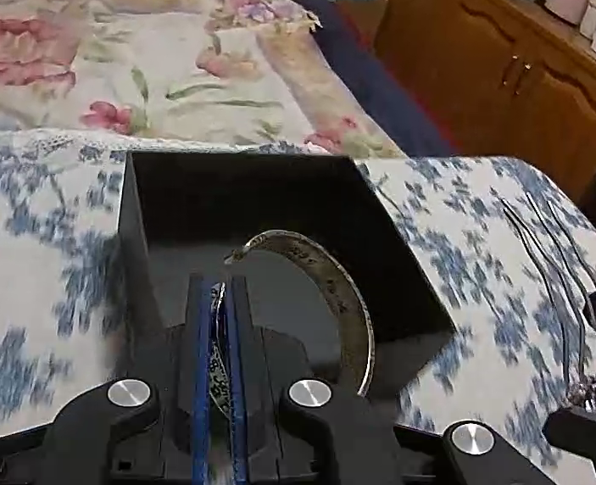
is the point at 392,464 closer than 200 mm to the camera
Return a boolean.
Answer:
True
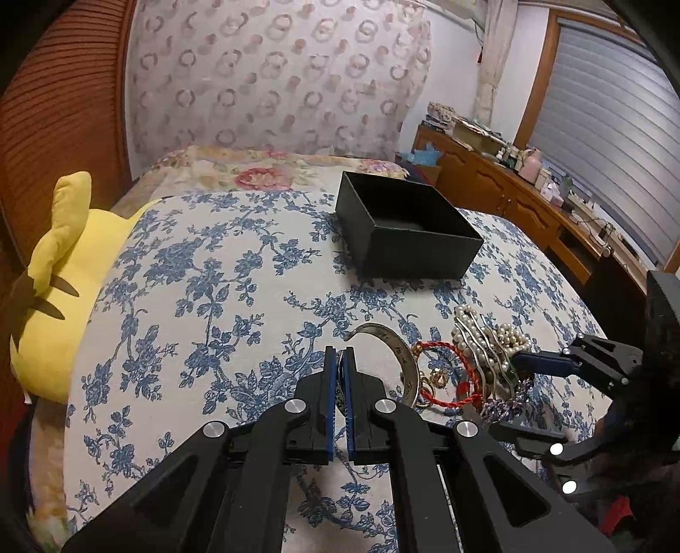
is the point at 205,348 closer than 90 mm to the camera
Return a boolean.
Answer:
False
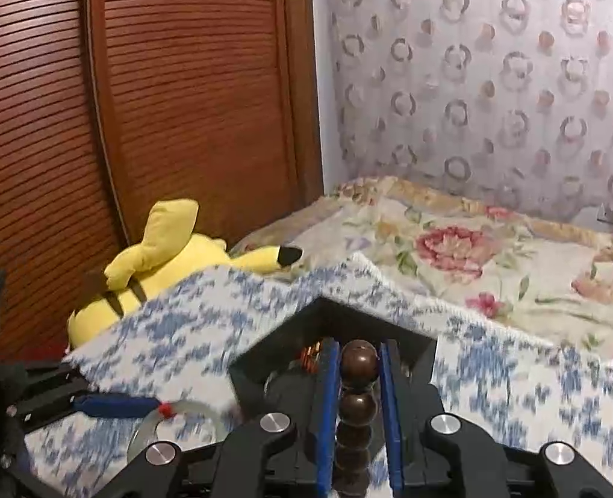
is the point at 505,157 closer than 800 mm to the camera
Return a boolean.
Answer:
False
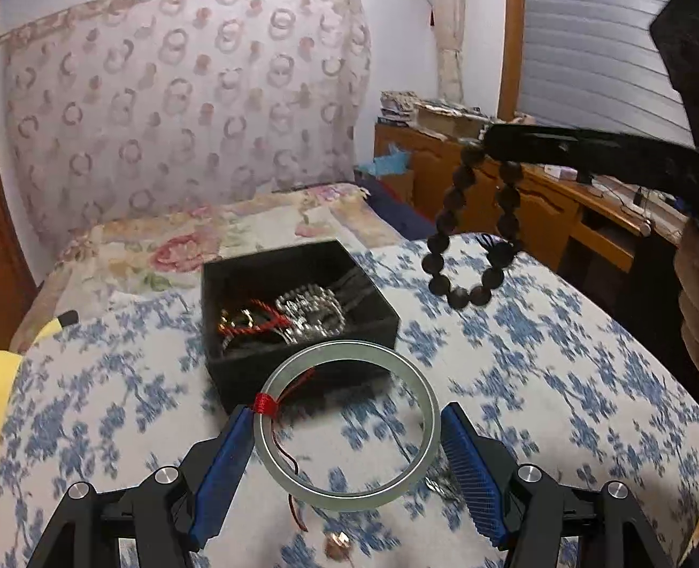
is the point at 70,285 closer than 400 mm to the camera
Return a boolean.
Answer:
False
